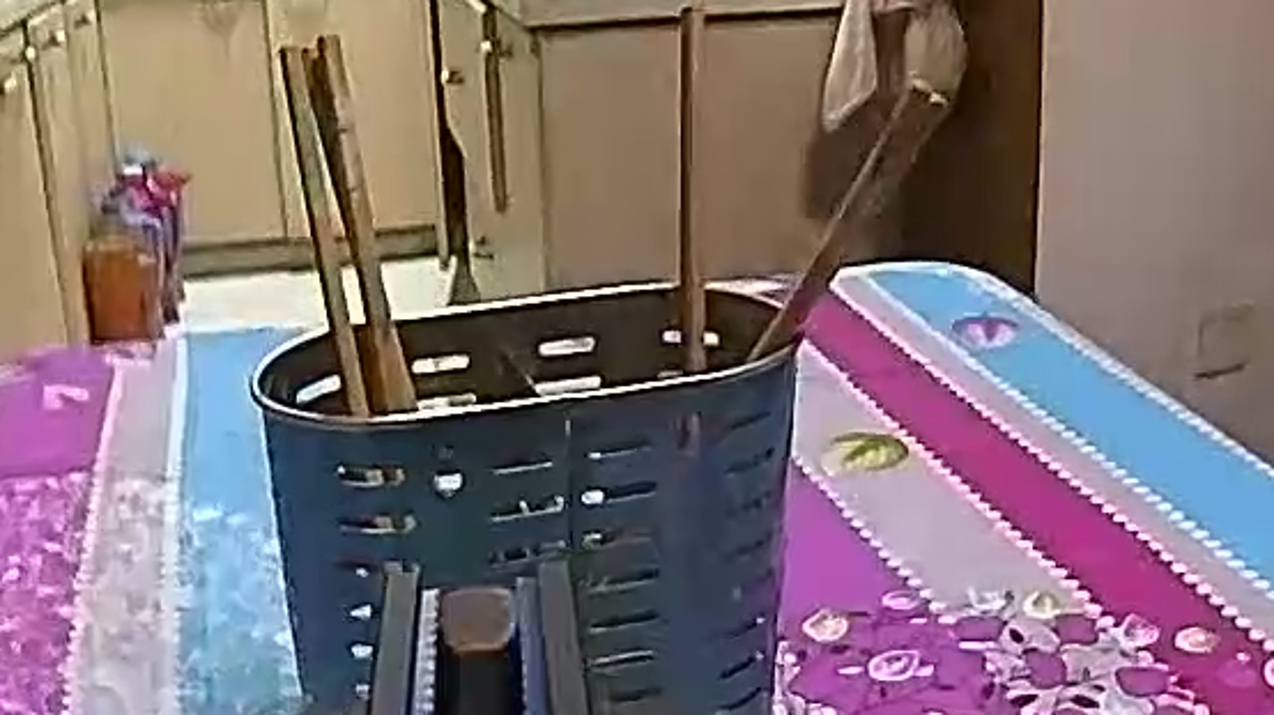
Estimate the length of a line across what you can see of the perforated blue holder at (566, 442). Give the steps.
Real size ≈ 13.9 cm
Opposite edges: (273, 491), (778, 528)
Apparent size = √((778 − 273)² + (528 − 491)²) = 506 px
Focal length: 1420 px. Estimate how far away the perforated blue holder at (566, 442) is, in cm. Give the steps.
Distance = focal length × real size / apparent size = 1420 × 13.9 / 506 = 39.0 cm
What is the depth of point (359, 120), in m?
3.28
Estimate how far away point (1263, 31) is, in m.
1.62
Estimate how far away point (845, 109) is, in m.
1.72
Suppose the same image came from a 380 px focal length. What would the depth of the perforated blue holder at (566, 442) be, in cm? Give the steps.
Distance = focal length × real size / apparent size = 380 × 13.9 / 506 = 10.4 cm
